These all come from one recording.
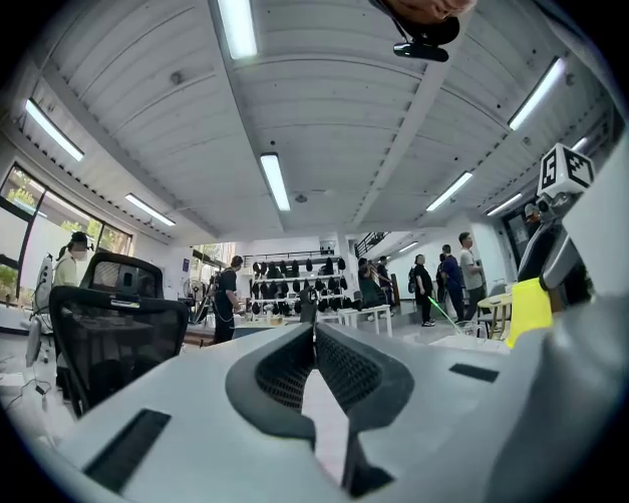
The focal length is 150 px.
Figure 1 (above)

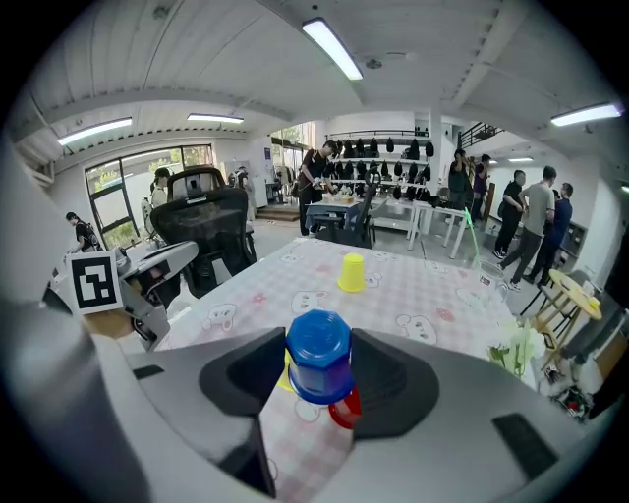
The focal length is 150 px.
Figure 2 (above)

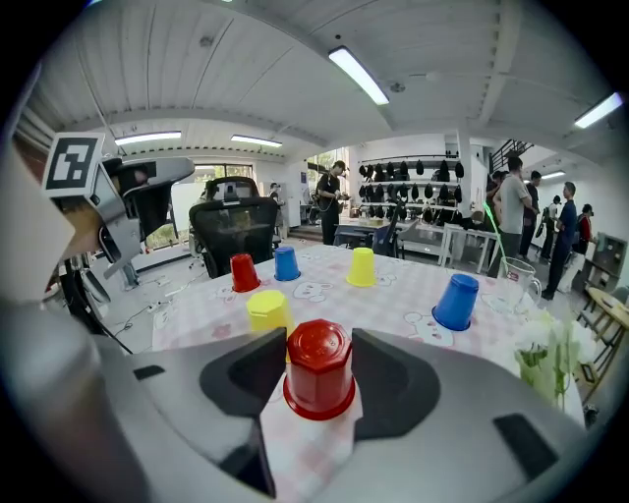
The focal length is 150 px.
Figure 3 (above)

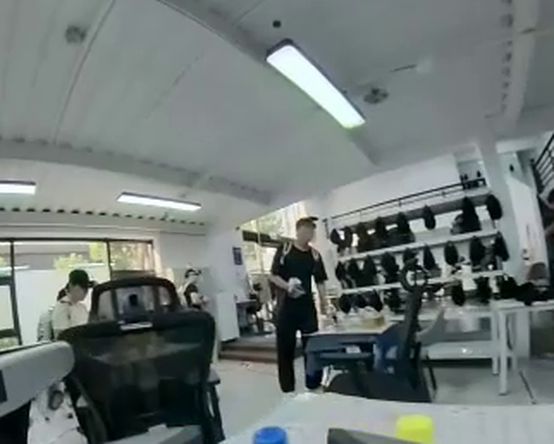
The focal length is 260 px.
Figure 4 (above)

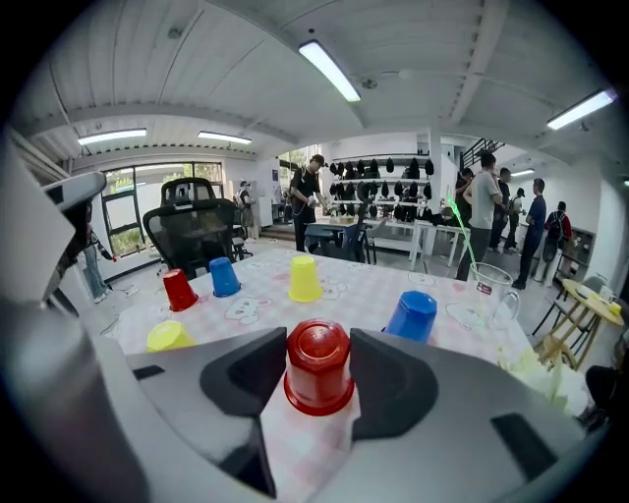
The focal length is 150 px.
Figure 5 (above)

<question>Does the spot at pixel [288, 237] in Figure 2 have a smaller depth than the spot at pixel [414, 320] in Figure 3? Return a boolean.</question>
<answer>False</answer>
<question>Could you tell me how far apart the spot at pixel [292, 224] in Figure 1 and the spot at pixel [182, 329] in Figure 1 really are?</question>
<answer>Approx. 3.6 meters</answer>
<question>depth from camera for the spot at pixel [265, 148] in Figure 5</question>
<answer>Approx. 4.0 meters</answer>
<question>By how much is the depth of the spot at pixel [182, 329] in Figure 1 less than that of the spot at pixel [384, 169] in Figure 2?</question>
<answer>1.9 meters</answer>
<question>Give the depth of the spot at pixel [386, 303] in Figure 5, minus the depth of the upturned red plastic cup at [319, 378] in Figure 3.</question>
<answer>0.2 meters</answer>
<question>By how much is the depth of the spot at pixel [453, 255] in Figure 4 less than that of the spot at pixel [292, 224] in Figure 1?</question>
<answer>1.5 meters</answer>
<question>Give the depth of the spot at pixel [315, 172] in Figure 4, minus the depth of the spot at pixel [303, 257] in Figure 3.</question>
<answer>3.7 meters</answer>
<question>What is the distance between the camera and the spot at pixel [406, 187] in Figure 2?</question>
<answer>Approx. 2.4 meters</answer>
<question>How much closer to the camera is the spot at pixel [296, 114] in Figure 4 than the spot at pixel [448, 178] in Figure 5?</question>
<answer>0.5 meters</answer>
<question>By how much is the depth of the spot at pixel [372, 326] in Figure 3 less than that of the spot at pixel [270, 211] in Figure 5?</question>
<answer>4.9 meters</answer>
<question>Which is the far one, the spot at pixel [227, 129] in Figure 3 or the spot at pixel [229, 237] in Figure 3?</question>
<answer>The spot at pixel [227, 129] in Figure 3</answer>
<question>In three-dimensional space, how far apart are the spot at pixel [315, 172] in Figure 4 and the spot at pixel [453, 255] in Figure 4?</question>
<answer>Approx. 2.4 meters</answer>
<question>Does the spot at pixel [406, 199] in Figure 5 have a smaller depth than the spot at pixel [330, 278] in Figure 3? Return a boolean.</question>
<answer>False</answer>
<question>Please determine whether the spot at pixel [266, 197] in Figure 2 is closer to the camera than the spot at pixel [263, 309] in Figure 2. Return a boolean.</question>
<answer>False</answer>
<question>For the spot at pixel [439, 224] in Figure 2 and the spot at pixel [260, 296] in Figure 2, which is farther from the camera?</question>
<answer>The spot at pixel [439, 224] in Figure 2</answer>
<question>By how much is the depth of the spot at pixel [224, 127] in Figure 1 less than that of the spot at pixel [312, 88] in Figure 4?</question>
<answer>0.7 meters</answer>
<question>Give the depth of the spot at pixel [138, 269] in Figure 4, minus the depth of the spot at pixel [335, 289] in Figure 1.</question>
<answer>1.6 meters</answer>
